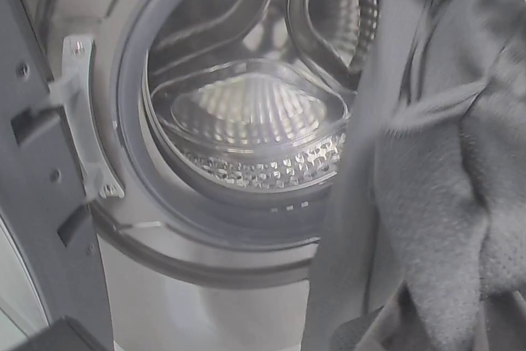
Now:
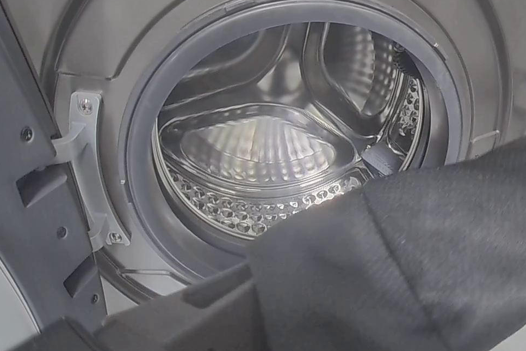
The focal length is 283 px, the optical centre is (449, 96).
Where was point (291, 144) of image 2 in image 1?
[281, 102]
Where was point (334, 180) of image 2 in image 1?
[325, 136]
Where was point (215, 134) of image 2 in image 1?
[206, 96]
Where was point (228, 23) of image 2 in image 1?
out of view
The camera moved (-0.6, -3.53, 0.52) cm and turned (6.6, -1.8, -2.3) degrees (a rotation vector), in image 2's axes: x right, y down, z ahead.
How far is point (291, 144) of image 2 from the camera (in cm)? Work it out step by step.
Match in image 1: (281, 102)
Lens distortion: too large to triangulate
Depth by eye ≈ 49.0 cm
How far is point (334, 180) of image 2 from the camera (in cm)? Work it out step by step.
Match in image 1: (325, 136)
Lens distortion: too large to triangulate
Depth by eye ≈ 55.5 cm
